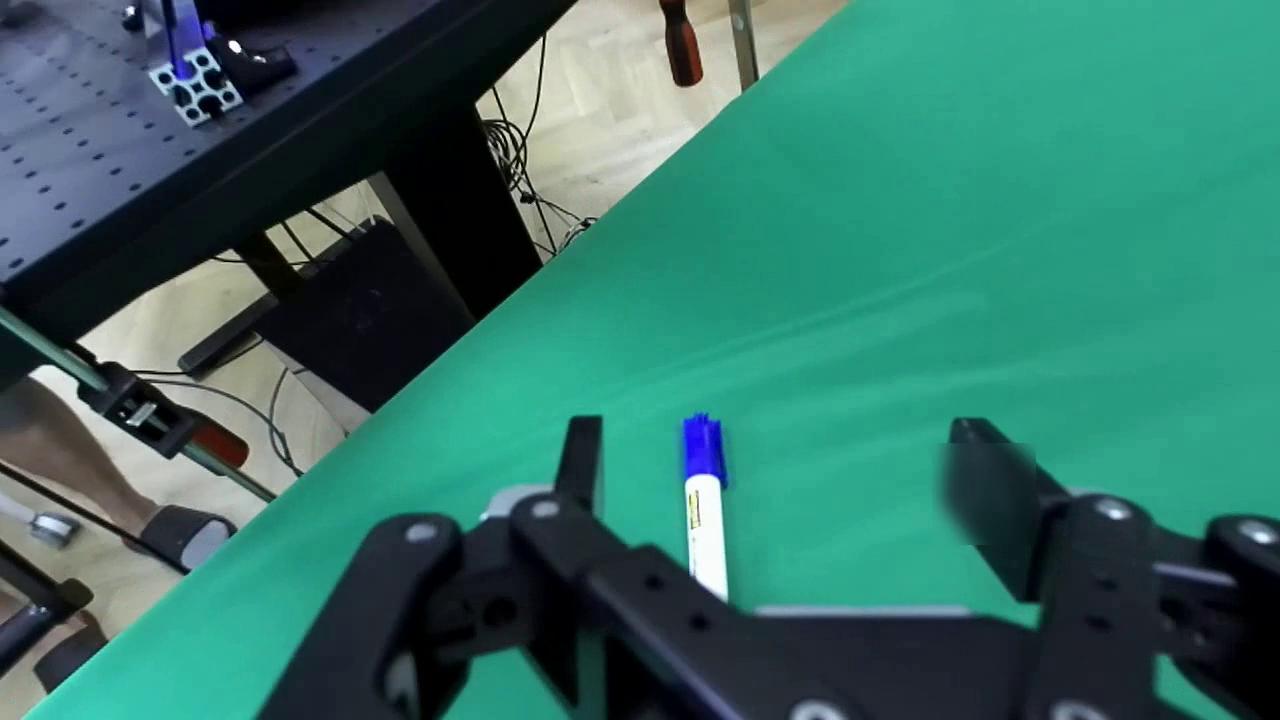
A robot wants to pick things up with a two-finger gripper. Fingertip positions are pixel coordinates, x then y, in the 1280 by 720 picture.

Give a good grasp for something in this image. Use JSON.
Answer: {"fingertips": [[666, 502], [750, 495]]}

